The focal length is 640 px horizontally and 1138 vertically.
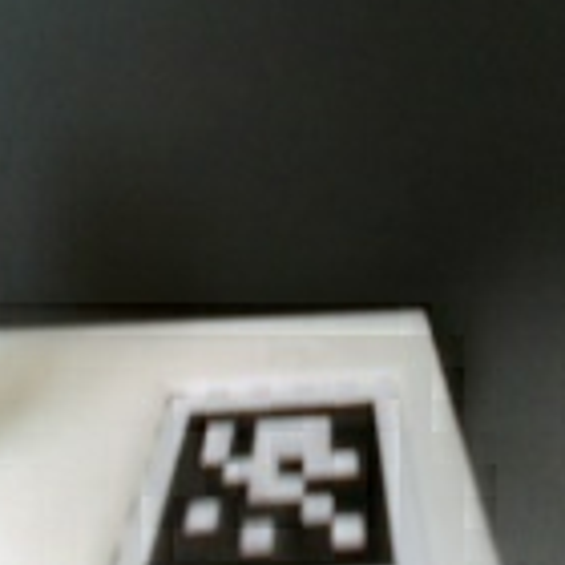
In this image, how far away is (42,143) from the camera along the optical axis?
89 mm

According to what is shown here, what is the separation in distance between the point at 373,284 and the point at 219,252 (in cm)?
2.2

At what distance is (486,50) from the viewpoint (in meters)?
0.09

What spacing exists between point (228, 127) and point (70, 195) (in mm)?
22

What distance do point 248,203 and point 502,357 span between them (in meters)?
0.04

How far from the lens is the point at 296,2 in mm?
85

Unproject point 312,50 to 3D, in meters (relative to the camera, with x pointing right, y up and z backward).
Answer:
(0.004, 0.018, -0.086)

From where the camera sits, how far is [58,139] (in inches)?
3.49

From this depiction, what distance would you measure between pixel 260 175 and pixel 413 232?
2.2cm

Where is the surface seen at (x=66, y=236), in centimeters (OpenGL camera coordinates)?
(-2.9, 0.4, -9.1)

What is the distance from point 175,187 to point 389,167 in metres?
0.03

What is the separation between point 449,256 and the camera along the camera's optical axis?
0.295 feet

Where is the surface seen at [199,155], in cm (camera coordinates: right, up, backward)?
(-1.1, 1.0, -8.8)

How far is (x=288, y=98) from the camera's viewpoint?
0.09 metres

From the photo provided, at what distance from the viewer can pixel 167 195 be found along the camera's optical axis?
0.09m

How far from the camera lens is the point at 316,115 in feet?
0.29

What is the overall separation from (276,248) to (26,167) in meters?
0.03

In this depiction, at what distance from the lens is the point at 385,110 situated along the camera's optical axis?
8.7 cm
